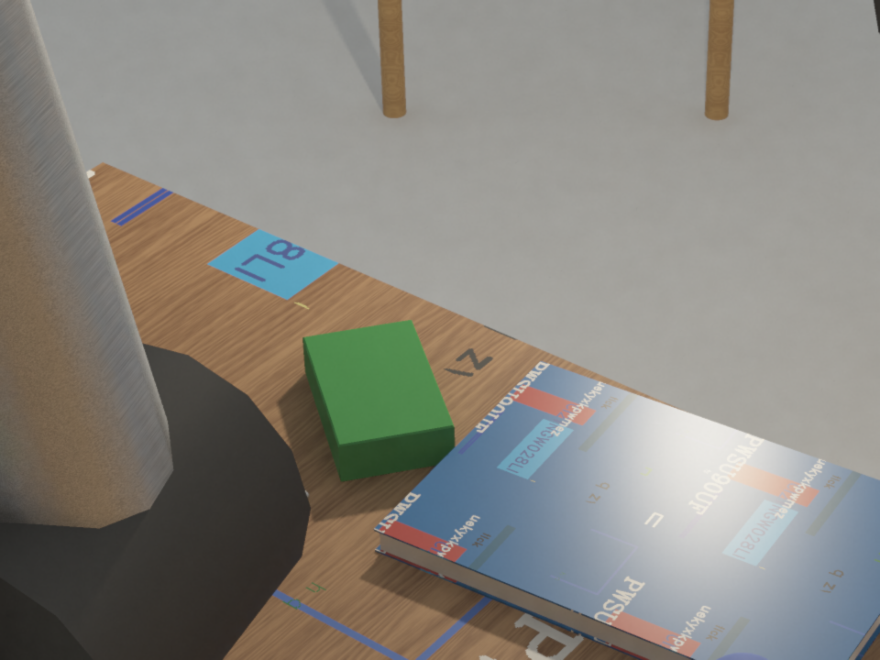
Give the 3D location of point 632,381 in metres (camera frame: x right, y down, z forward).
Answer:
(0.191, 0.052, 2.312)

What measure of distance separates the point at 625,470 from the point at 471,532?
3.23 inches

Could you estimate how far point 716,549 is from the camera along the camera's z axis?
1.021 m

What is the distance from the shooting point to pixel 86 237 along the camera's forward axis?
2.286 feet

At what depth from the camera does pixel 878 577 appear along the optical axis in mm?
1003

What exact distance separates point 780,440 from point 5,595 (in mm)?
1599

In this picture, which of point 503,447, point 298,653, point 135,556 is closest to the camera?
point 135,556

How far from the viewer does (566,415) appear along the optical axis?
110.1 centimetres

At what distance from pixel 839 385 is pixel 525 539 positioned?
131.8 centimetres

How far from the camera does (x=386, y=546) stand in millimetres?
1042

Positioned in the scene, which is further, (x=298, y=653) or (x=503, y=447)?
(x=503, y=447)

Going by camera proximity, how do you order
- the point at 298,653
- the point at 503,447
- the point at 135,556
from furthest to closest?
the point at 503,447 > the point at 298,653 > the point at 135,556

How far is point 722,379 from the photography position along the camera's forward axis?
90.97 inches

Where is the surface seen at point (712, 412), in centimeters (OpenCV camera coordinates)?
(26.7, 8.1, 226.8)

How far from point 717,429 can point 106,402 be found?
1.462 feet

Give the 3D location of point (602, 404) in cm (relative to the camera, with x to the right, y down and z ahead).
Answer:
(7.8, 3.6, 110.7)

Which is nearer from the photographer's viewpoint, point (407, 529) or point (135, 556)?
point (135, 556)

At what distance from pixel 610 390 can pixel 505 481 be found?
0.084 metres

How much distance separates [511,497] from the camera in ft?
3.456

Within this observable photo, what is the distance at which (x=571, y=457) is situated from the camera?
3.528 ft

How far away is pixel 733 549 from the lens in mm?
1020

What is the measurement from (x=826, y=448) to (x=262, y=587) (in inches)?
59.11
